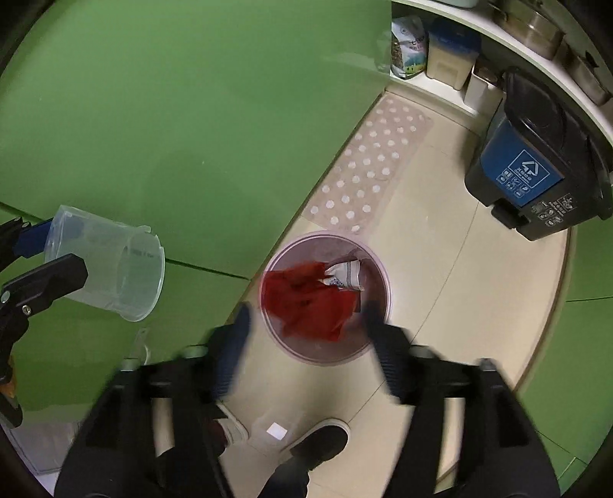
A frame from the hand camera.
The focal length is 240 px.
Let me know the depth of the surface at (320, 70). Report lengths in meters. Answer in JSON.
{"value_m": 0.354}
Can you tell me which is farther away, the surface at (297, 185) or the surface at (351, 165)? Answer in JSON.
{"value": "surface at (351, 165)"}
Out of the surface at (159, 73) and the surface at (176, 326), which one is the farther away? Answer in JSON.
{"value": "surface at (176, 326)"}
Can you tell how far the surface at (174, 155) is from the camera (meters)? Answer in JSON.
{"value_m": 0.229}
